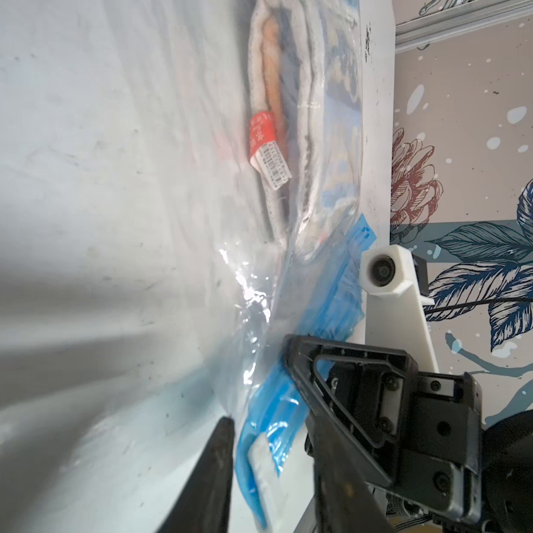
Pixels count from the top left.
How far in front of the end effector tip, along its axis, is the red tag seen at 262,132 (meters)? Roughly is fine. ~0.09m
remaining fingertip advance to the red-and-white tag seen at 268,161 (meters)? Roughly is fine. ~0.09m
what's the in-plane offset to the red-and-white tag seen at 268,161 from the tool tip's line
(in meters) Roughly is fine. Left by 0.00m, up by 0.06m
